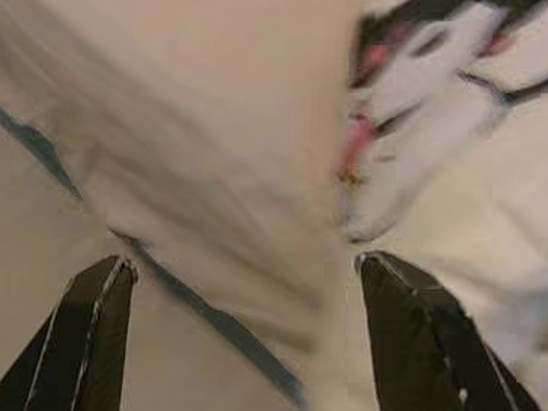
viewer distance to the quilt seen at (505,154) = 7.2 inches
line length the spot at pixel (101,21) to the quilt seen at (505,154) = 13.6 inches
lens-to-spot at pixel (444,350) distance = 3.2 inches
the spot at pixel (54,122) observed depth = 23.0 inches
